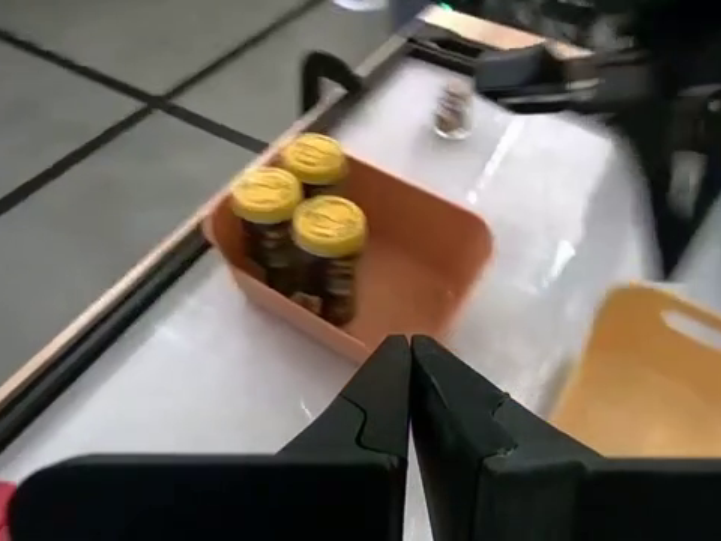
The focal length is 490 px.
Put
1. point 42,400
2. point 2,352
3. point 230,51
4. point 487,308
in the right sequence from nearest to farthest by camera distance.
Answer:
point 42,400 < point 487,308 < point 2,352 < point 230,51

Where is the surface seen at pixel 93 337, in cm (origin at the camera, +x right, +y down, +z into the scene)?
(-21.1, 5.3, 38.5)

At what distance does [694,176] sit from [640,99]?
37 millimetres

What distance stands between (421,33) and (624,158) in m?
0.34

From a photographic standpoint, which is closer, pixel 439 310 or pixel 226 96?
pixel 439 310

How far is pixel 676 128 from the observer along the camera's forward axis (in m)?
0.18

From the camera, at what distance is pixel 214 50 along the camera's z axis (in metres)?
2.33

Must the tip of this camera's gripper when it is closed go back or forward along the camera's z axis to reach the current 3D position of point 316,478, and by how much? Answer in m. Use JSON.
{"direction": "back", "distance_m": 0.075}

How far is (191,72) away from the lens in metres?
2.20

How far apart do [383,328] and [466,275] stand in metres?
0.08

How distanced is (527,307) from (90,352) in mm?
368

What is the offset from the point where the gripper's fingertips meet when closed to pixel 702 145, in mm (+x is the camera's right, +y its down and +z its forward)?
(119, -68, 74)

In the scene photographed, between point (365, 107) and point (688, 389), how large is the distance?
463mm

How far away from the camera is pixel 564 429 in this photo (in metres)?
0.36

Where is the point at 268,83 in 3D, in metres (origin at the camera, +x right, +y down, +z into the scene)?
(-0.410, -0.831, 2.176)

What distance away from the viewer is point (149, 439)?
1.145ft

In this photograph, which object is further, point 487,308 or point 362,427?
point 487,308

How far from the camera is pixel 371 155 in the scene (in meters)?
0.56

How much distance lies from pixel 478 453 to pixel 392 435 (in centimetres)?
1.1

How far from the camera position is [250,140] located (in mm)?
1920

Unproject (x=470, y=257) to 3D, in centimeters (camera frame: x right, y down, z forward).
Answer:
(9.2, -1.0, 40.4)

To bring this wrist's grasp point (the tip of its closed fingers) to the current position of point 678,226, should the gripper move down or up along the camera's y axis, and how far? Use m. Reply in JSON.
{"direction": "up", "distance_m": 0.038}

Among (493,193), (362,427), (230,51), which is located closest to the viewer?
(362,427)

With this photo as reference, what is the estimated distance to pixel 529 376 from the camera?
39.5cm

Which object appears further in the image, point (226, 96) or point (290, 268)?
point (226, 96)

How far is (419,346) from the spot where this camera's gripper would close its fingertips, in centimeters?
1.3

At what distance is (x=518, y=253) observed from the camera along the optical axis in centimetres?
47.8
